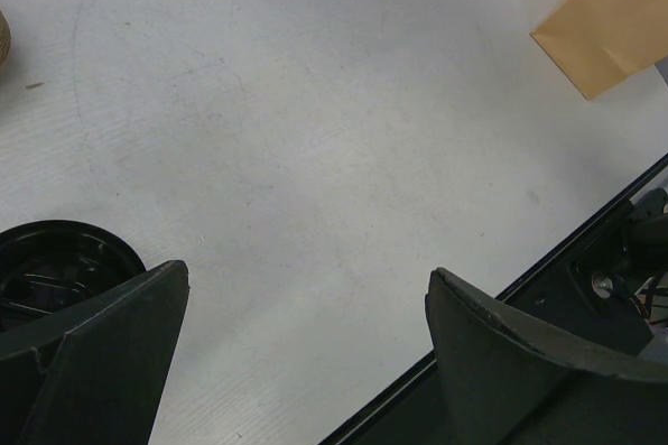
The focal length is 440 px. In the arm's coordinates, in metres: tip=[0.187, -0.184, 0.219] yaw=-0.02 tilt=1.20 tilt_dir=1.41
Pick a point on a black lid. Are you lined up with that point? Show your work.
Black lid: at (39, 268)
Going straight down, the gripper lands at: (221, 317)
Gap right in the image ~ -0.113 m
Gap up in the image ~ 0.019 m
Image right, in the arm's axes = (cos(yaw), sin(yaw)) = (cos(-0.02), sin(-0.02)) = (1.000, -0.020)
Image up, in the arm's axes = (-sin(yaw), cos(yaw)) = (0.020, 1.000)
Move = gap right * image right + gap up * image up = -0.113 * (1.000, -0.020) + 0.019 * (0.020, 1.000) = (-0.113, 0.021) m
Goal = tip + move = (0.187, -0.184) + (-0.113, 0.021) = (0.074, -0.163) m
Length of the move = sqrt((-0.113)**2 + 0.021**2) = 0.115 m
Lined up (within 0.02 m)? 0.115 >= 0.02, so no
